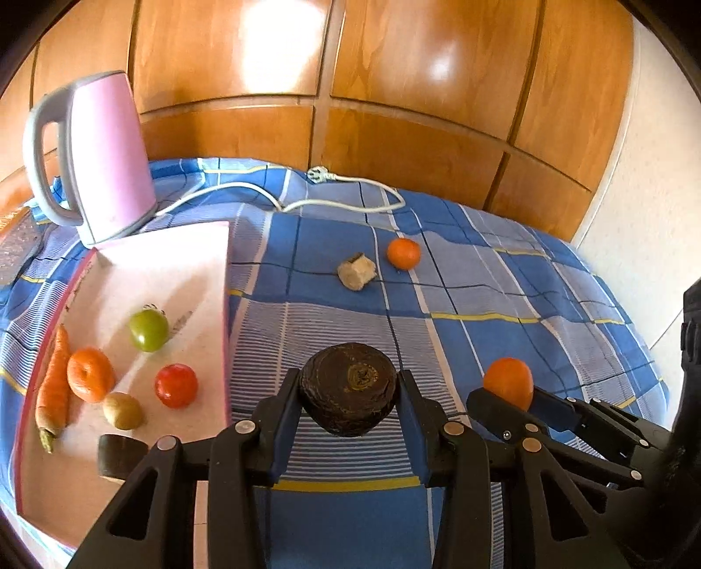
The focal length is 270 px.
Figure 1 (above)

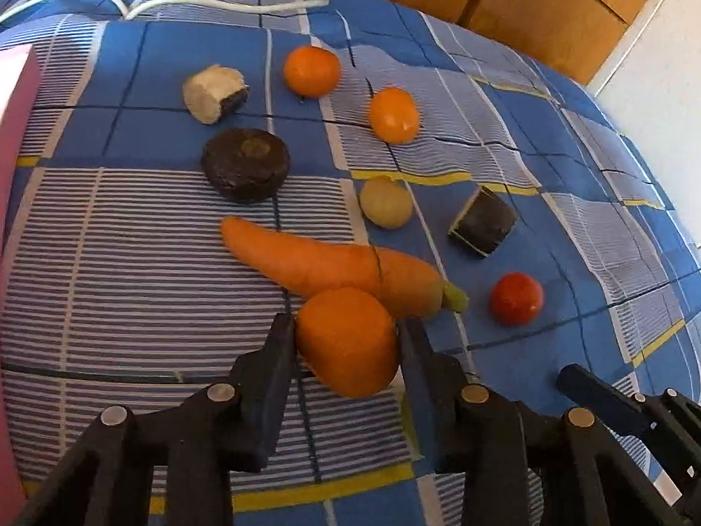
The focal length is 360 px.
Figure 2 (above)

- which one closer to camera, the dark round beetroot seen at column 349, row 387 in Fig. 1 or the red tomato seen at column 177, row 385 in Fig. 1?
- It looks like the dark round beetroot is nearer.
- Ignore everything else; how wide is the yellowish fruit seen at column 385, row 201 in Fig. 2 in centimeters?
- Approximately 3 centimeters.
